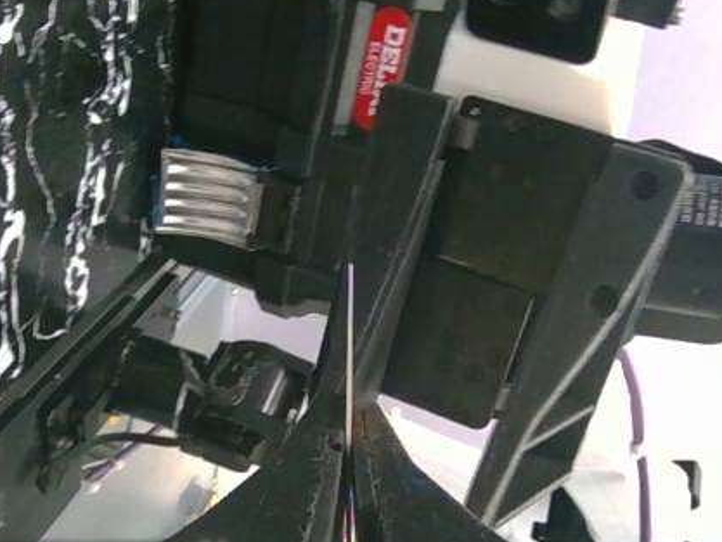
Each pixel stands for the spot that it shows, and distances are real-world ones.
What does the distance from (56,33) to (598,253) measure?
0.957ft

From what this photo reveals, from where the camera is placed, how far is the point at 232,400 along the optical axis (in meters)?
0.520

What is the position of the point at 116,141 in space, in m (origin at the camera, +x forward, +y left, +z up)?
(0.467, 0.151, 0.080)

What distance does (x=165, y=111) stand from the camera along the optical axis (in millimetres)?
526

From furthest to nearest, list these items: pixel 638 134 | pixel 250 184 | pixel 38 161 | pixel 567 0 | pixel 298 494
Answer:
pixel 638 134 → pixel 250 184 → pixel 38 161 → pixel 567 0 → pixel 298 494

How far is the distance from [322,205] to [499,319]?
1.073ft

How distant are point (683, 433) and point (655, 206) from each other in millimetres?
669

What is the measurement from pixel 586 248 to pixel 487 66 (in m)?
0.063

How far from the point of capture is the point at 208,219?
547 mm

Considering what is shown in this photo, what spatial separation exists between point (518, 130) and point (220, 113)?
1.189 ft

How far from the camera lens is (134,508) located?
711 millimetres

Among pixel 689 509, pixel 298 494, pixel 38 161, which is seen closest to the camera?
pixel 298 494

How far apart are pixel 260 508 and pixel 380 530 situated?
1.5cm

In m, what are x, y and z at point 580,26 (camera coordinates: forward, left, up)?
(0.212, -0.061, 0.068)

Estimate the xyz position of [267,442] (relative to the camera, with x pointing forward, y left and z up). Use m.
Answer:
(0.511, 0.064, -0.119)

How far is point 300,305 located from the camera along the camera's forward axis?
1.883 feet

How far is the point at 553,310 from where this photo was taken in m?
0.210

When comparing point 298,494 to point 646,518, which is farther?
point 646,518

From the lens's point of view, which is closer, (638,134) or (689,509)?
(689,509)

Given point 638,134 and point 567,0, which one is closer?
point 567,0

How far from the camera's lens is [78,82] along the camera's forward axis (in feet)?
1.331

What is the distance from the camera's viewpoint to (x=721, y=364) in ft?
2.436

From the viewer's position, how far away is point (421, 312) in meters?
0.223
